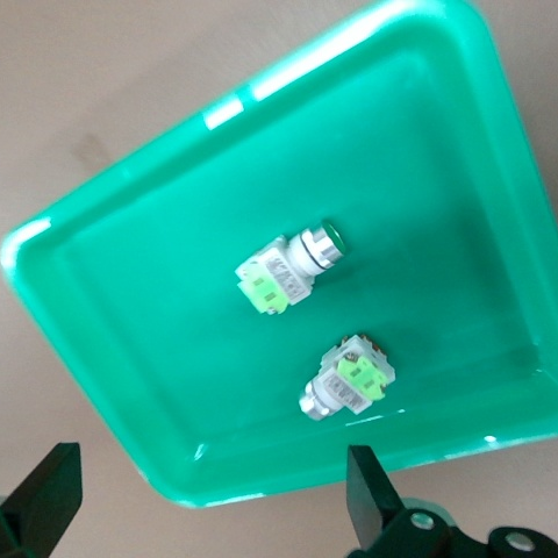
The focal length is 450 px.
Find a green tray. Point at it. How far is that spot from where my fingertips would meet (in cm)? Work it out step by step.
Where the fingertips would meet: at (216, 454), depth ≈ 16.4 cm
Green tray: at (384, 133), depth ≈ 25.4 cm
Forward = object depth - fingertip depth = 25.4 - 16.4 = 9.0 cm
Right of the fingertips ≈ 8.9 cm
Down from the fingertips ≈ -14.8 cm
Straight-line distance = sqrt(forward^2 + right^2 + down^2) = sqrt(9.0^2 + 8.9^2 + (-14.8)^2) = 19.5 cm
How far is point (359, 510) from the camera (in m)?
0.132
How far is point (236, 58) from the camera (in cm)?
25.8
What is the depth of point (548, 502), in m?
0.323
